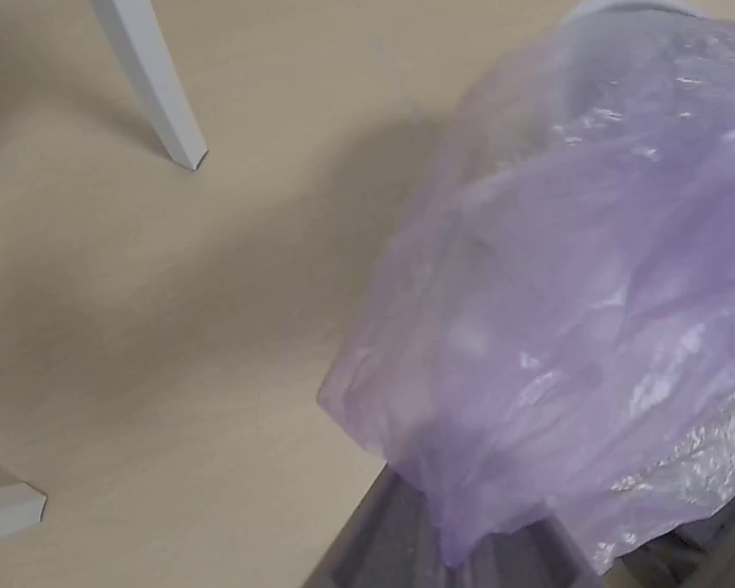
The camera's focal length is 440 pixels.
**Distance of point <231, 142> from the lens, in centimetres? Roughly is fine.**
40 centimetres

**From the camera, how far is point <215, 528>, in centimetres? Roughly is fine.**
33 centimetres

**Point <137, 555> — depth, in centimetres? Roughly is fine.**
32 centimetres

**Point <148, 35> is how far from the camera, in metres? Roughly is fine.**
0.24 metres

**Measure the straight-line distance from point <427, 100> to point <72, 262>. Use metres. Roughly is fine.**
0.38 metres

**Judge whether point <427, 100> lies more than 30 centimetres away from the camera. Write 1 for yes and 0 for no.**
1

